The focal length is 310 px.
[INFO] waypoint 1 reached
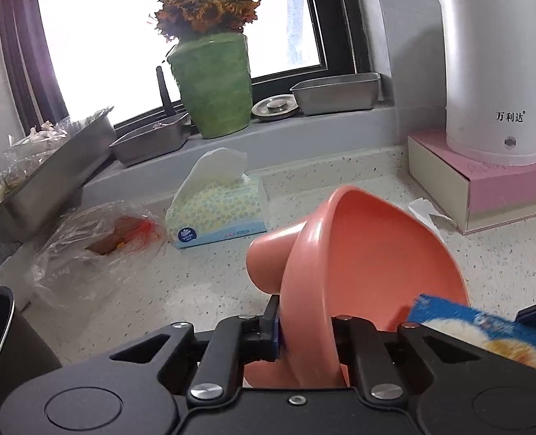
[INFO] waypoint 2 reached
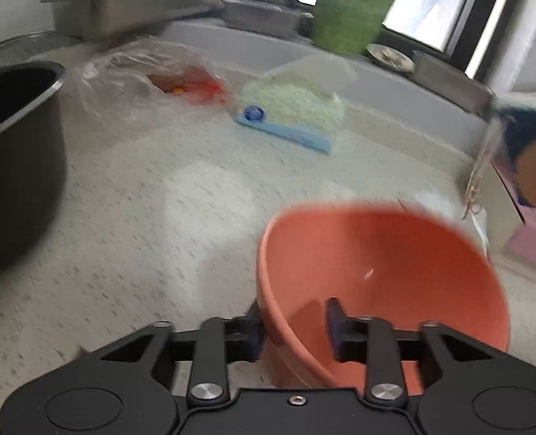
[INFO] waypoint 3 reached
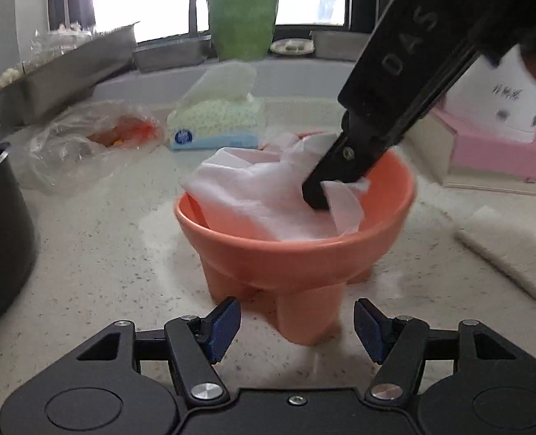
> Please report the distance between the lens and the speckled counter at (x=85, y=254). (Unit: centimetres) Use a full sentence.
The depth of the speckled counter at (x=85, y=254) is 25.6 cm.
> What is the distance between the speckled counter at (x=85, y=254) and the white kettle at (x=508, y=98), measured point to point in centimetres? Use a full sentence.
The white kettle at (x=508, y=98) lies at a distance from the speckled counter at (x=85, y=254) of about 49.3 cm.
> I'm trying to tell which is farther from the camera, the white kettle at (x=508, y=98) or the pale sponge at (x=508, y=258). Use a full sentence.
For the white kettle at (x=508, y=98) versus the pale sponge at (x=508, y=258), the deeper object is the white kettle.
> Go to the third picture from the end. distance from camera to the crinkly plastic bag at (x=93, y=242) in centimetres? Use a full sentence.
The camera sees the crinkly plastic bag at (x=93, y=242) at a depth of 41.6 cm.
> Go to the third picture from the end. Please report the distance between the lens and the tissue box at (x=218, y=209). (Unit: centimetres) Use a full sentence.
The range from the camera to the tissue box at (x=218, y=209) is 39.1 cm.
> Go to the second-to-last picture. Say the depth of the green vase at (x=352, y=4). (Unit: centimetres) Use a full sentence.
Relative to the camera, the green vase at (x=352, y=4) sits at a depth of 35.0 cm.
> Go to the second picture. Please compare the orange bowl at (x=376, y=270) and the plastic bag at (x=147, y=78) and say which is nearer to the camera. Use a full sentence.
Of the two, the orange bowl at (x=376, y=270) and the plastic bag at (x=147, y=78), the one nearest the camera is the orange bowl.
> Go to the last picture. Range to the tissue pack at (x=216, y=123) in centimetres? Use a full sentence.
The distance between the camera and the tissue pack at (x=216, y=123) comes out to 40.4 cm.
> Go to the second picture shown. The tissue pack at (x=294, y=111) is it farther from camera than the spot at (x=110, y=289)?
Yes.
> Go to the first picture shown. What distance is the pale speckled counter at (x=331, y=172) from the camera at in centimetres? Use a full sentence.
The distance between the camera and the pale speckled counter at (x=331, y=172) comes out to 46.0 cm.
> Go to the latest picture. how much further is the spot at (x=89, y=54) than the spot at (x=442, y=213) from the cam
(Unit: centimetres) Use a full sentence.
Along the viewing axis, the spot at (x=89, y=54) lies beyond the spot at (x=442, y=213) by 14.2 cm.
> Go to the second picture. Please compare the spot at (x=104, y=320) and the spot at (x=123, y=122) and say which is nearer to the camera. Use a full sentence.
Between the spot at (x=104, y=320) and the spot at (x=123, y=122), the one that comes first in depth is the spot at (x=104, y=320).
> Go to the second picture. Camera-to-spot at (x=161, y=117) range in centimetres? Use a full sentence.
The depth of the spot at (x=161, y=117) is 36.5 cm.
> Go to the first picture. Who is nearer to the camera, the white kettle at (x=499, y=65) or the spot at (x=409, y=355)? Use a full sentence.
Between the spot at (x=409, y=355) and the white kettle at (x=499, y=65), the nearer to the camera turns out to be the spot at (x=409, y=355).
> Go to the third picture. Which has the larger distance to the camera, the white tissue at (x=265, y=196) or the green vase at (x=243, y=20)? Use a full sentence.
Of the white tissue at (x=265, y=196) and the green vase at (x=243, y=20), the one sitting further away is the green vase.
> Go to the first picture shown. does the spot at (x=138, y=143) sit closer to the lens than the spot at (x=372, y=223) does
No.
